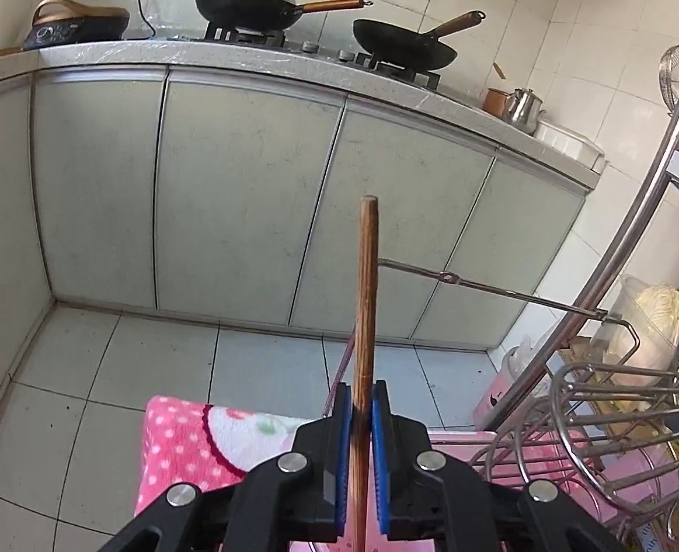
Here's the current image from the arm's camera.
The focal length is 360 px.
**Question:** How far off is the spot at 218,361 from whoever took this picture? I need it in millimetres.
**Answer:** 947mm

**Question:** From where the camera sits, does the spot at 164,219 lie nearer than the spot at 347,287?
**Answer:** yes

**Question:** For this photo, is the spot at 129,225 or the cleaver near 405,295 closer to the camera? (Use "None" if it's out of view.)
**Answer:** None

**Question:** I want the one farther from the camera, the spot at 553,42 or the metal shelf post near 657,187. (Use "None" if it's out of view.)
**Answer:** the spot at 553,42

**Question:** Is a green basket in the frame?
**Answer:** no

